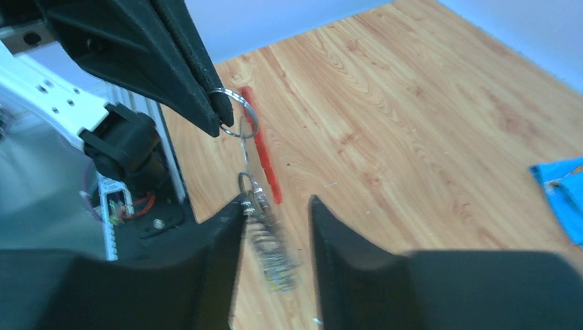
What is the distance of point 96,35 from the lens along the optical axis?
122mm

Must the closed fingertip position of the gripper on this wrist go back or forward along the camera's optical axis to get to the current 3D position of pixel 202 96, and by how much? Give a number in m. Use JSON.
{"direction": "back", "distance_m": 0.040}

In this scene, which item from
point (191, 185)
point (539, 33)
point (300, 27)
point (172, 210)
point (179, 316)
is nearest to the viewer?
point (179, 316)

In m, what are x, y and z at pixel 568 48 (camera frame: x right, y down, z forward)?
(0.520, -0.214, 0.547)

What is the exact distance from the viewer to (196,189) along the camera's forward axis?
483 millimetres

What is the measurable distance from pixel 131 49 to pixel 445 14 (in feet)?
2.614

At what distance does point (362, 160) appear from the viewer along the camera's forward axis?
19.30 inches

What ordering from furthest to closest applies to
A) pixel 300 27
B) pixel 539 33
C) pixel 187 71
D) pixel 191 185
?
1. pixel 300 27
2. pixel 539 33
3. pixel 191 185
4. pixel 187 71

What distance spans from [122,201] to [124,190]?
0.063 ft

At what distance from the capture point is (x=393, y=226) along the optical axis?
425 millimetres

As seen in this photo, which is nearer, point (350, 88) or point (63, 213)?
point (63, 213)

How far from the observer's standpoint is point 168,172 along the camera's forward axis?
490 mm

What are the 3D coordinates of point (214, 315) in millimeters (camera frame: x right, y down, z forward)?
(-22, 44, 85)

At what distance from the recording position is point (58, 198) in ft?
1.607

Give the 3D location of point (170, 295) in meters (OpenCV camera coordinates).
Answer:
(-0.022, 0.024, 0.054)

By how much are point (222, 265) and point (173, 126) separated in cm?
52.2

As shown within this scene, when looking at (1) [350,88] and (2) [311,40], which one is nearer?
(1) [350,88]

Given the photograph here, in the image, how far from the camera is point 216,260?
3.41 inches

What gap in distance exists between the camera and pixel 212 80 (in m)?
0.110

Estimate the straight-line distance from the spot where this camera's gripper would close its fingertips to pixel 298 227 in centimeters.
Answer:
29.5

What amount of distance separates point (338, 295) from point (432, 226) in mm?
413

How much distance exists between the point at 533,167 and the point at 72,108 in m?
0.652

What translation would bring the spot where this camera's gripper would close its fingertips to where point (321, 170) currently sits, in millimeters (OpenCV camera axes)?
(59, -7, 336)

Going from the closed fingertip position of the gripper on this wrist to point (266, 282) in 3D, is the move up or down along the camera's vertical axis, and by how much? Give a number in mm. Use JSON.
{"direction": "down", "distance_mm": 140}

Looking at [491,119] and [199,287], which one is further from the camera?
[491,119]

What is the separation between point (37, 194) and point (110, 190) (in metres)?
0.129

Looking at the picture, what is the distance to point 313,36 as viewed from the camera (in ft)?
2.256
